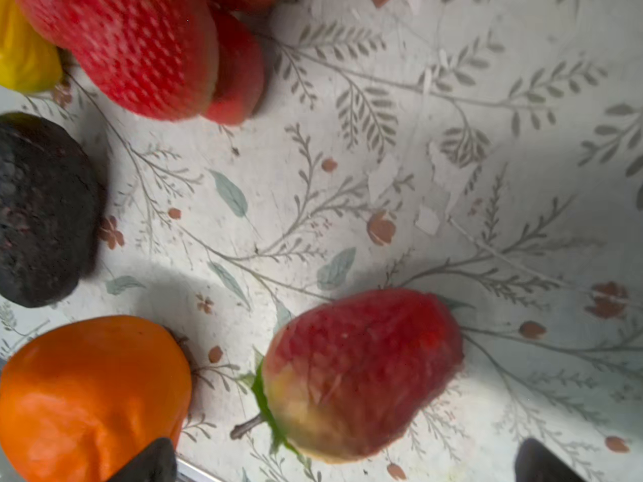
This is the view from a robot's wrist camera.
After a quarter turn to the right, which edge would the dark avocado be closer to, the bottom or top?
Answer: top
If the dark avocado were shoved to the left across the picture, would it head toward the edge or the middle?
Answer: the edge
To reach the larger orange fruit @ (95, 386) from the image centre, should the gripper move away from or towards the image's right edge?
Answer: away from
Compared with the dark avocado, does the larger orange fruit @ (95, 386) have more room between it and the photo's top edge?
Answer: yes
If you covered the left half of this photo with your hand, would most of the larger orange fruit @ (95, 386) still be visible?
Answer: no
